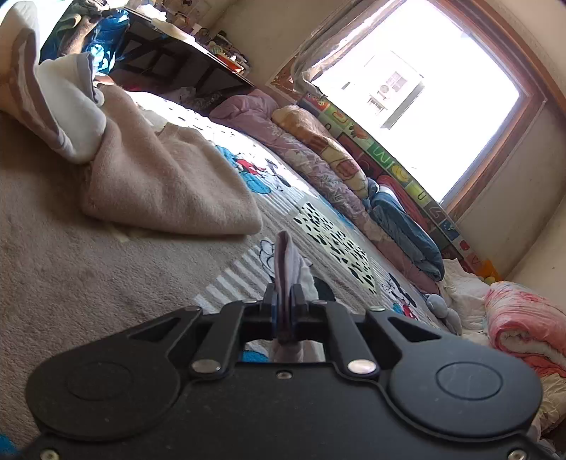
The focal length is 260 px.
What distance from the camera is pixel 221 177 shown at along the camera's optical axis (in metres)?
0.37

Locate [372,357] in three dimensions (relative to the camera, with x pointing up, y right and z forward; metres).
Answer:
(-0.035, 0.024, 0.062)

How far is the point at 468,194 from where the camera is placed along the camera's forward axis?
1.46m

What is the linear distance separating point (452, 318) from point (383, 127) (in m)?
1.23

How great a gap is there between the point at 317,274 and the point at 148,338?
1.293ft

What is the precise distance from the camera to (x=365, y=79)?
147.5cm

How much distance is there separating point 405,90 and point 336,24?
0.63m

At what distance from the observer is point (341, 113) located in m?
1.46

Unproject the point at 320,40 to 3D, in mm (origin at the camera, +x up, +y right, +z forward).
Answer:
(1128, 216, 1283)

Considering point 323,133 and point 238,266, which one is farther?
point 323,133

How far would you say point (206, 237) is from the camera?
0.31 metres

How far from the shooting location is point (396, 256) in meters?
1.13

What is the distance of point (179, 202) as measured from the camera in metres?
0.26

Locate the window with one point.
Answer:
[425, 88]

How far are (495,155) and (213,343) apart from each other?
2.04m

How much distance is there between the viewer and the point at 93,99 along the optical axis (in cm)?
21.8

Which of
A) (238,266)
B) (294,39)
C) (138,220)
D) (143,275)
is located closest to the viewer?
(143,275)

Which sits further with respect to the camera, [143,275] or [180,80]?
[180,80]
